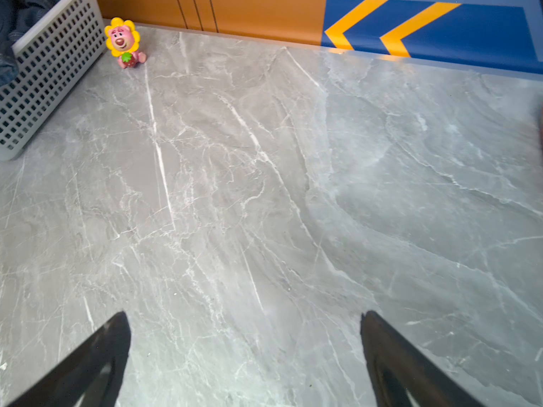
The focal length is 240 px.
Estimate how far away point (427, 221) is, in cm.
23.9
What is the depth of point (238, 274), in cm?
24.4
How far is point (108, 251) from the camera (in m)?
0.277
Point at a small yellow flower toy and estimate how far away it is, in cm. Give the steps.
Location: (121, 32)
Edges: (108, 48), (139, 36)
Apparent size = sqrt((139 - 108)**2 + (48 - 36)**2) = 33 px
Actual size ~ 5.6 cm
Depth = focal length * actual size / apparent size = 240 * 5.6 / 33 = 40.7 cm
